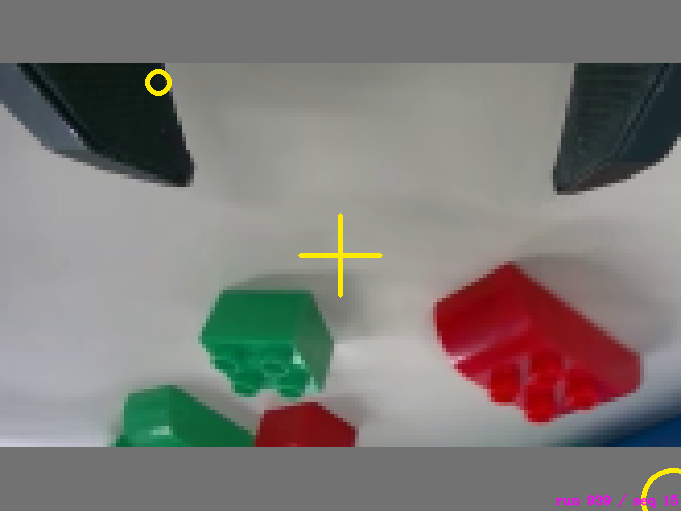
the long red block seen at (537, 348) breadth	0.035 metres
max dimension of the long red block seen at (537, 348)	0.052 metres
